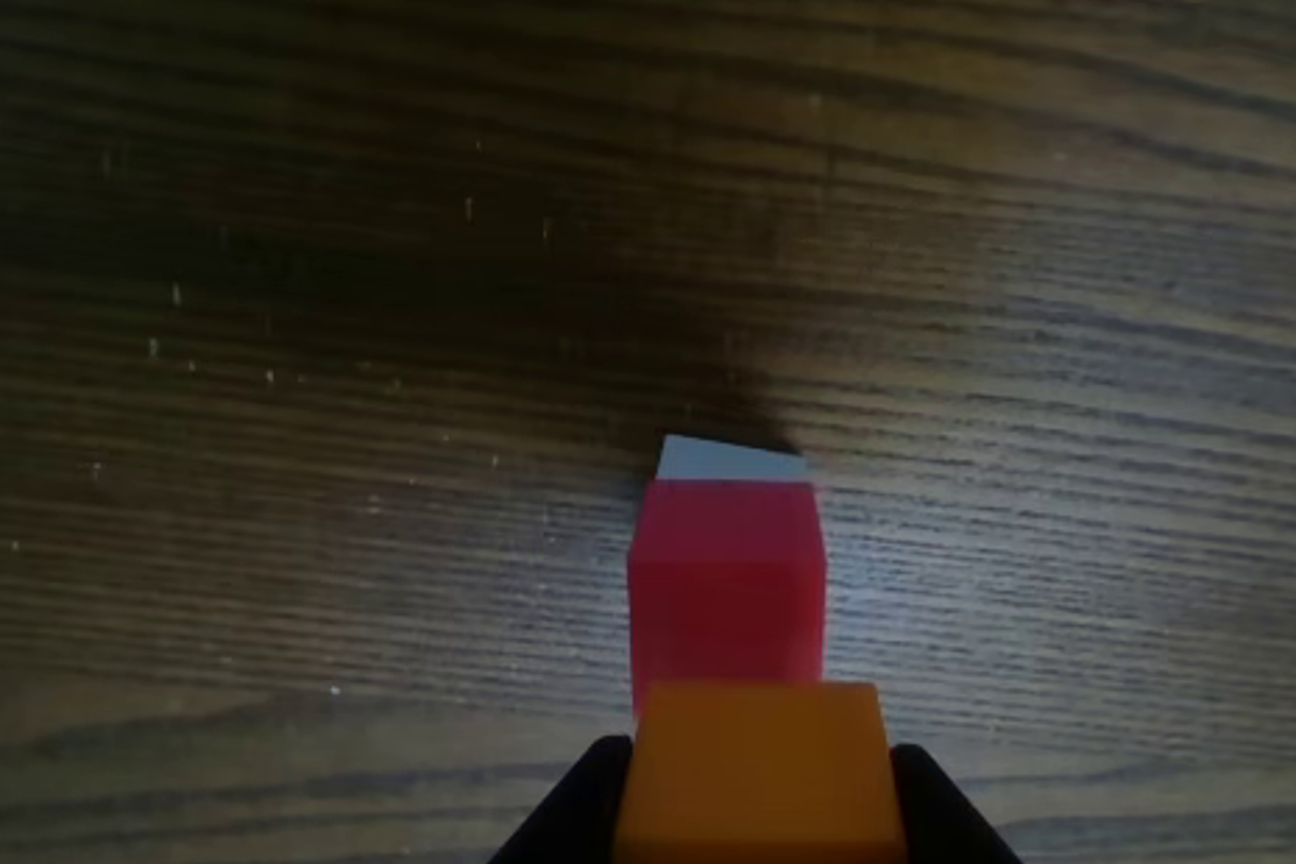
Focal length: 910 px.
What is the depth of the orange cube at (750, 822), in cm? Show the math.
True size: about 2.5 cm
Opposite edges: (620, 822), (898, 822)
Size in pixels = 898 - 620 = 278 px
Depth = focal length * true size / size in pixels = 910 * 2.5 / 278 = 8.2 cm
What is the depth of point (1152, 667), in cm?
18.2
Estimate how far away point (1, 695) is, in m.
0.18
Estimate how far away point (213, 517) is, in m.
0.17
